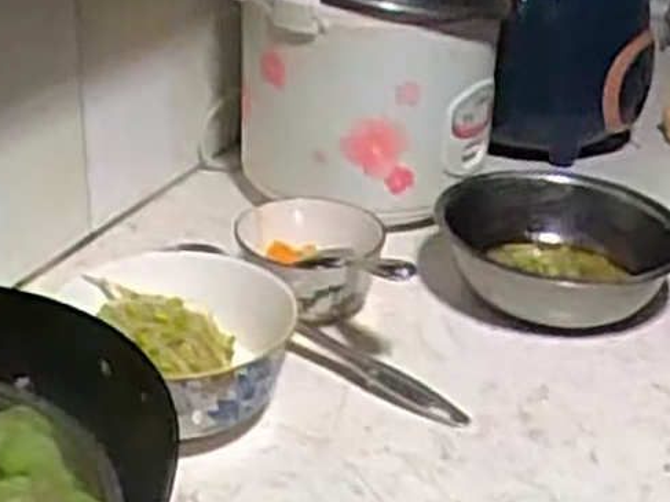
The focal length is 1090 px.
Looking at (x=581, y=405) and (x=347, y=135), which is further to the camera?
(x=347, y=135)

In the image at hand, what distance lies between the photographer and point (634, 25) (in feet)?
4.617

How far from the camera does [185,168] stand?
3.938 ft

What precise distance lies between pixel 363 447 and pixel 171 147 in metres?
0.501

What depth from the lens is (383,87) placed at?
99.7cm

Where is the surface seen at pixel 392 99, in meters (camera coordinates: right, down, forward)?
(0.053, -0.140, 1.008)

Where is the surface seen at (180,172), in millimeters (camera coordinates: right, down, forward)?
(-168, -86, 1203)

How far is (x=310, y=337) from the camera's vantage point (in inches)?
35.15

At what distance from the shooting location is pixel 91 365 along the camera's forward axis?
62.0 cm

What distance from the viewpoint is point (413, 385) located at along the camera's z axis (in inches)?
33.57

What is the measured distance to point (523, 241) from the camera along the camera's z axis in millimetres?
1039

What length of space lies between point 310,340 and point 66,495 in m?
0.341

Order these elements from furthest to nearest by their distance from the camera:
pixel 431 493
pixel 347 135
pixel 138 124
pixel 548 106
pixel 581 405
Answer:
pixel 548 106 > pixel 138 124 > pixel 347 135 > pixel 581 405 > pixel 431 493

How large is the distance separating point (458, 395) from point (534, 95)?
490mm

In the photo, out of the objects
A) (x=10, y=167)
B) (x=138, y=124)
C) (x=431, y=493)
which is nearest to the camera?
(x=431, y=493)

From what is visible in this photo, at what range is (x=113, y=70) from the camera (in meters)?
1.116

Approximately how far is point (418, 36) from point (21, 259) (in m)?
0.407

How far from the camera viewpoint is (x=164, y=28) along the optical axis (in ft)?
3.571

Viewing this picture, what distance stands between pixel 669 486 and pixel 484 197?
346mm

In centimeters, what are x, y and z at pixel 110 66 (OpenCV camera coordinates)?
(-22.6, -18.7, 111.5)

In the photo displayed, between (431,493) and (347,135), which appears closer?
(431,493)

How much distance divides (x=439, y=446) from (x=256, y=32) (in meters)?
0.473

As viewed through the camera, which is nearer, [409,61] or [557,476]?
[557,476]
